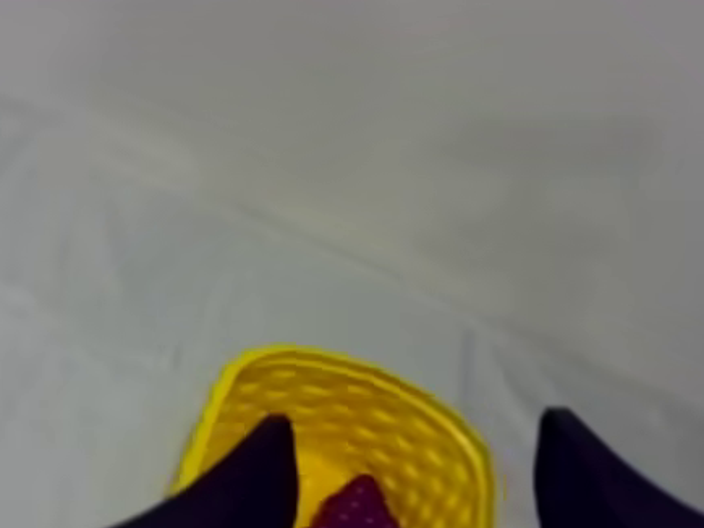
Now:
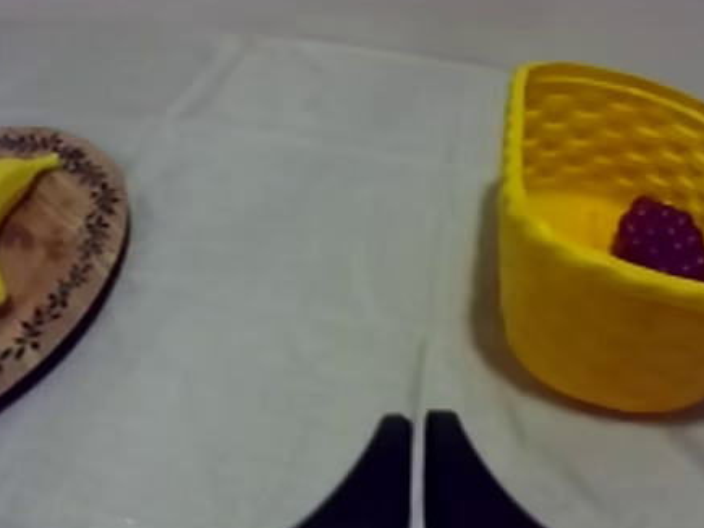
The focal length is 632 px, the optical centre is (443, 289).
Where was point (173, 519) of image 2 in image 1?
out of view
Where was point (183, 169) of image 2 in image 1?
out of view
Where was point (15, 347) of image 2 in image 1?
out of view
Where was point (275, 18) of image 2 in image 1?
[59, 104]
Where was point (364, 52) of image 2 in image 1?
[143, 165]
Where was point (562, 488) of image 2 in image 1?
out of view
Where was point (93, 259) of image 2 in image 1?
out of view
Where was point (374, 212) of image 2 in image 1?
[80, 437]
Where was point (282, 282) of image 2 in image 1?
out of view
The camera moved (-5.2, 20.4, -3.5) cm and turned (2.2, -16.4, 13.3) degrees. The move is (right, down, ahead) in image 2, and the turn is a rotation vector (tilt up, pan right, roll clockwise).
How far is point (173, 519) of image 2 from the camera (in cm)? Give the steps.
Same point in image 1: out of view, so can't triangulate
Depth by eye ≈ 25.8 cm
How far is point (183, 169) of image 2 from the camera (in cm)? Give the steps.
Same point in image 1: out of view, so can't triangulate
Depth by eye ≈ 44.7 cm
